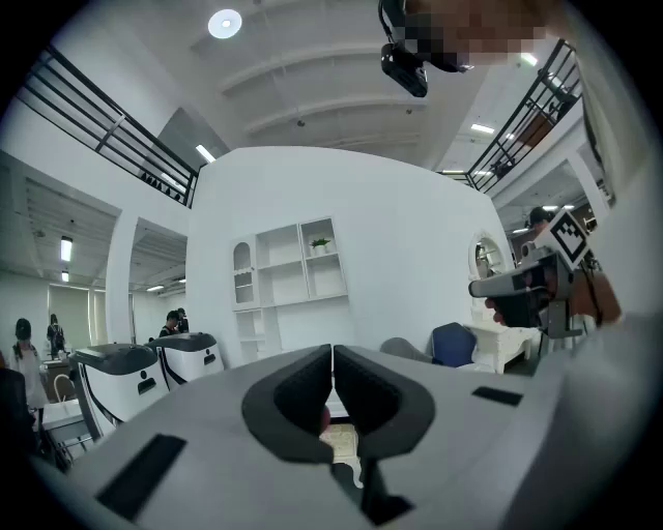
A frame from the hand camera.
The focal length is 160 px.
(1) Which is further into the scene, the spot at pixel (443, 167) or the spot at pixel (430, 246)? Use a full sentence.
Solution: Given the spot at pixel (443, 167) and the spot at pixel (430, 246), the farther one from the lens is the spot at pixel (443, 167).
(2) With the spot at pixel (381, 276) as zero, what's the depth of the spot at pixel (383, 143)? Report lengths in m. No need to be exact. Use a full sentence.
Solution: With the spot at pixel (381, 276) set to zero depth, the spot at pixel (383, 143) sits at 2.9 m.
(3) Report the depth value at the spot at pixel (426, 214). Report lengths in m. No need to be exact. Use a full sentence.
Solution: By my estimate, the spot at pixel (426, 214) is 1.4 m from the camera.
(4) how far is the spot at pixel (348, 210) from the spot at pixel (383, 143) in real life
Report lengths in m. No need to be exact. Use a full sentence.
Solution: Measured point to point, the spot at pixel (383, 143) and the spot at pixel (348, 210) are 4.7 m apart.
